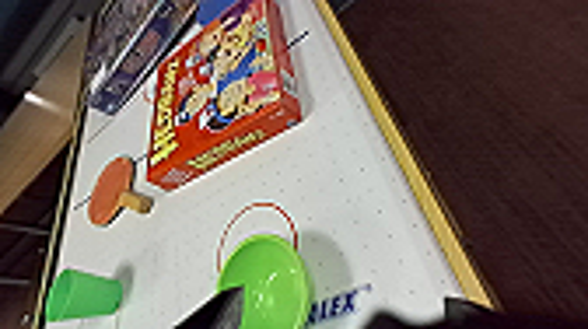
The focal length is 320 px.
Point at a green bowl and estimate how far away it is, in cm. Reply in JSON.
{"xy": [264, 267], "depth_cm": 34.7}
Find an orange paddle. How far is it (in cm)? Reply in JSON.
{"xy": [113, 197], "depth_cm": 62.6}
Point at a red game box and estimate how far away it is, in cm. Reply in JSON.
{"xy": [225, 106], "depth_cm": 44.3}
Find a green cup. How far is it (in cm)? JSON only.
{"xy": [85, 295], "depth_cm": 46.7}
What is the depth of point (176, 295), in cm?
43.7
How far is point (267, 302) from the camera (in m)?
0.35
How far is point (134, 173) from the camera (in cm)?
63.6
